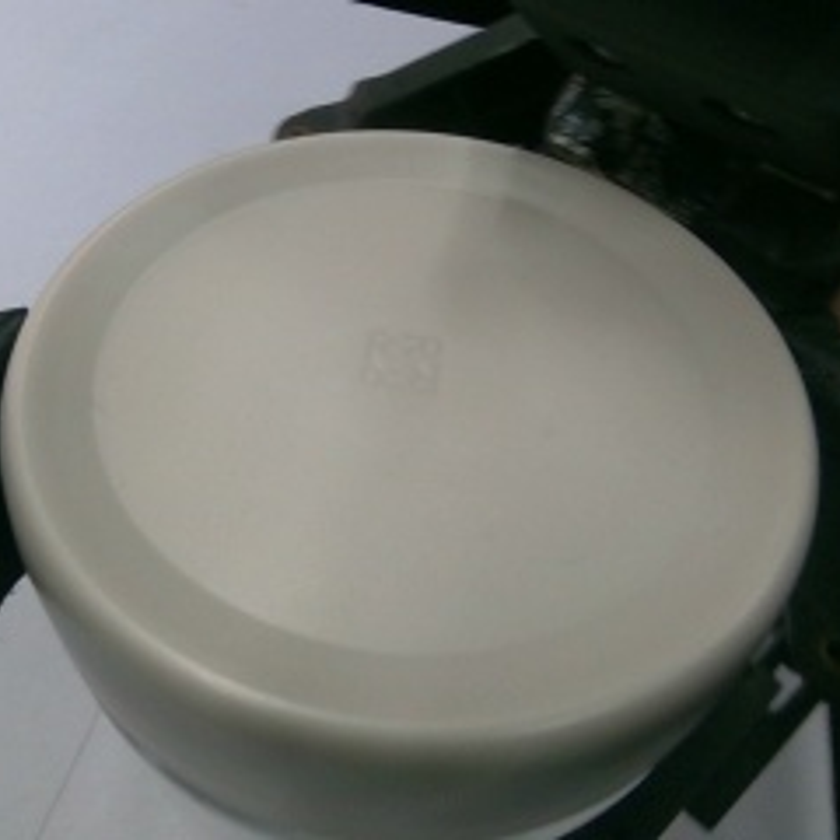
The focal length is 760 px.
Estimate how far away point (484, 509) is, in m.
0.071
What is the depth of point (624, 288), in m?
0.086
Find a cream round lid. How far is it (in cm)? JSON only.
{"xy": [407, 439], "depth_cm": 7.5}
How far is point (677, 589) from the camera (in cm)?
6.6
